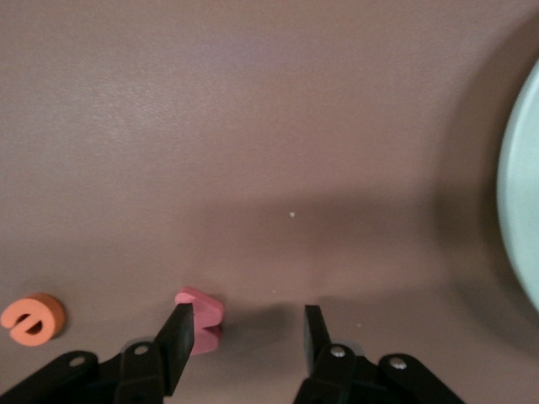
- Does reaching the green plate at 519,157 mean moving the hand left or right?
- Right for the green plate at 519,157.
